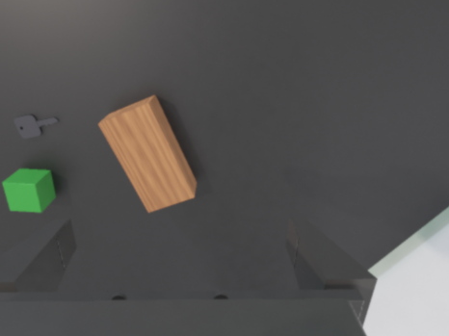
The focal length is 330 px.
Along the gripper's axis, how far is the block seen at (x=149, y=154) ahead of the jaws (millimetres)? Just the number.

206

does the cube seen at (x=29, y=190) fall within 100 mm of gripper tips

No

please estimate depth for the key seen at (x=32, y=125)
Use millimetres. Just the number.

393

left or right for the key seen at (x=32, y=125)

left

Where is the block seen at (x=149, y=154) left-right relative to the gripper fingers, and how far (millimetres)? Just the number. Positive means right.

-48

